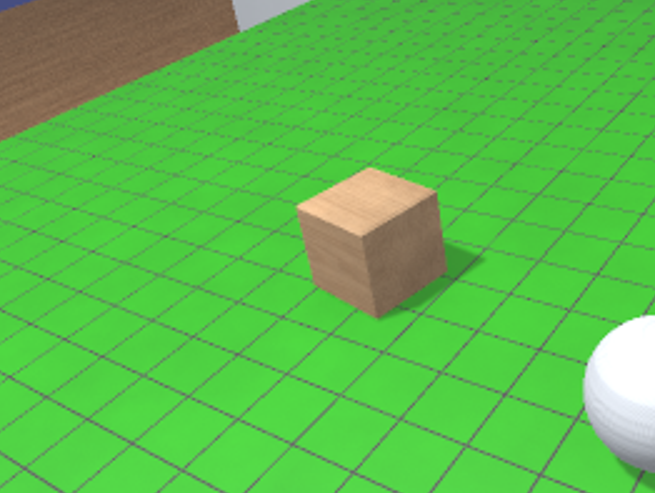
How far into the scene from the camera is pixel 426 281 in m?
0.410

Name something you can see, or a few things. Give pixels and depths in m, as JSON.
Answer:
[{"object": "block", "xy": [373, 241], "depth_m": 0.376}]

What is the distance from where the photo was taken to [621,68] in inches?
24.31

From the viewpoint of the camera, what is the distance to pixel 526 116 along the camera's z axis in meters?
0.572

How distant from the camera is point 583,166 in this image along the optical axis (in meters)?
0.491

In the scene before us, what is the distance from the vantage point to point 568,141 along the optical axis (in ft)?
1.722
